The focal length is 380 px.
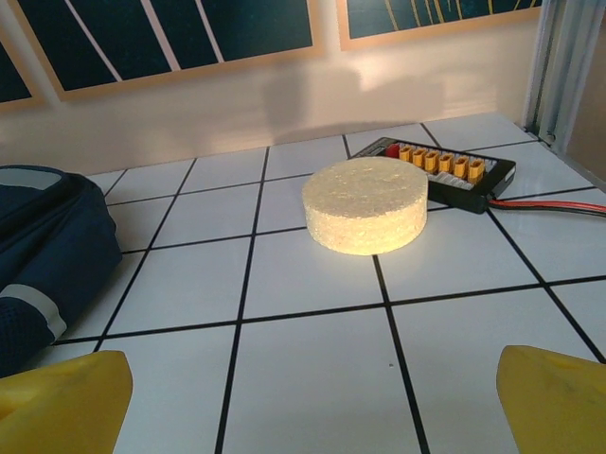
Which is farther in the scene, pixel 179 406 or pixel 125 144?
pixel 125 144

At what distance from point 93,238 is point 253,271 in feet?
0.418

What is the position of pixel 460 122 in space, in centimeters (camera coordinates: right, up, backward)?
(19.4, 13.3, -45.7)

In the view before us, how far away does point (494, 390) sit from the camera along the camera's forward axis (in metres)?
0.188

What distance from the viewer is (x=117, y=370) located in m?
0.089

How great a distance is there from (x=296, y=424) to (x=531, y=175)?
30.0cm

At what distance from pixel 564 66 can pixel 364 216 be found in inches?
12.91

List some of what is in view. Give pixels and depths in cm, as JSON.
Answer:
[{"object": "pale yellow foam disc", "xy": [366, 203], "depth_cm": 28.2}, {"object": "bag", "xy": [47, 255], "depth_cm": 26.2}, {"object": "black charger board", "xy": [445, 170], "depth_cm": 33.6}]

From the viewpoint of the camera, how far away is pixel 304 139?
0.491m

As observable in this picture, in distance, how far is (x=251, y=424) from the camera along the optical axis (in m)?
0.195

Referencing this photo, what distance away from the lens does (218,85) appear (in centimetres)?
45.2

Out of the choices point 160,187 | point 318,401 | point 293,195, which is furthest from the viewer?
point 160,187

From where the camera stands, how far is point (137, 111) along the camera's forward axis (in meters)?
0.469

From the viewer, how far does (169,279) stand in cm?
30.4

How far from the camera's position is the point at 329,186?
313mm

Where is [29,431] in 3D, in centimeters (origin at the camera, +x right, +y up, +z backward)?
(-4.6, -3.4, -6.2)

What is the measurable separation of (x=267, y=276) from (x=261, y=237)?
52 mm

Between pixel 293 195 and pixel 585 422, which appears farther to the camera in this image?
pixel 293 195
